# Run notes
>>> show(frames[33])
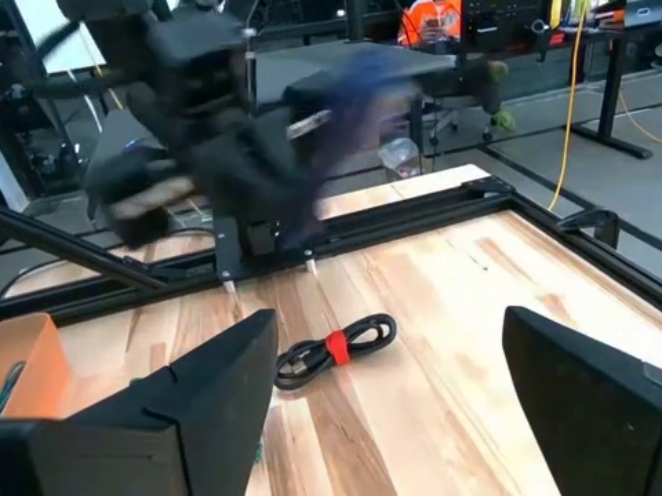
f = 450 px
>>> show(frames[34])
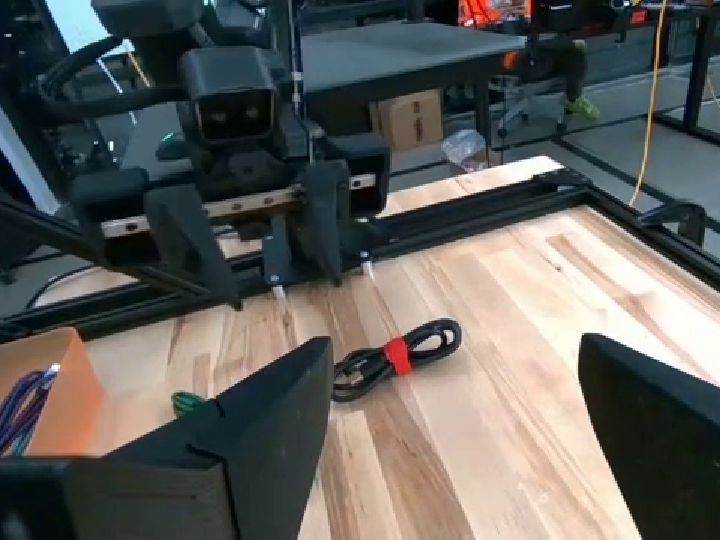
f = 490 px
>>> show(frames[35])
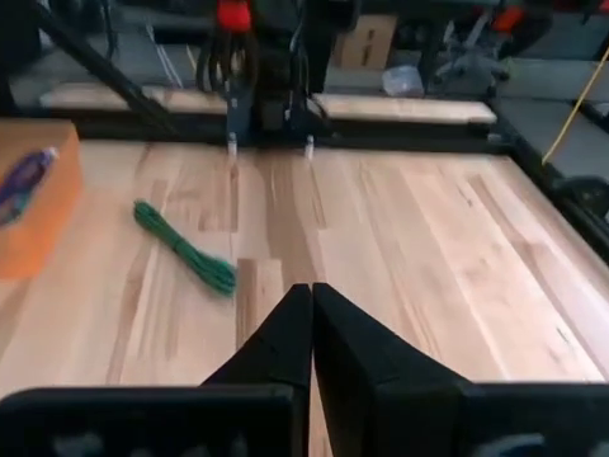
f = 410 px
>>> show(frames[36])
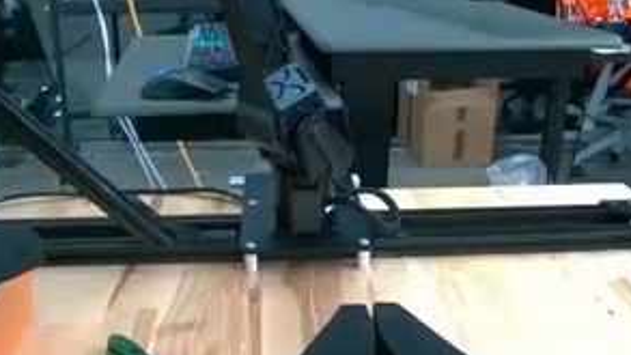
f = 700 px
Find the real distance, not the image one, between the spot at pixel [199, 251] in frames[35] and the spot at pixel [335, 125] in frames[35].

13 inches

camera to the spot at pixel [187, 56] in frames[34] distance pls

10 inches

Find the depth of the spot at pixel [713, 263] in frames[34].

18 inches

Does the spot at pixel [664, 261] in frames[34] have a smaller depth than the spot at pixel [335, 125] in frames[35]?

yes

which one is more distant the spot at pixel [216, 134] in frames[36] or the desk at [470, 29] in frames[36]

the desk at [470, 29] in frames[36]

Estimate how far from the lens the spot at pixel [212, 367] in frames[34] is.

19 inches

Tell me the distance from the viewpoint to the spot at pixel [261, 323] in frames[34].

21 inches

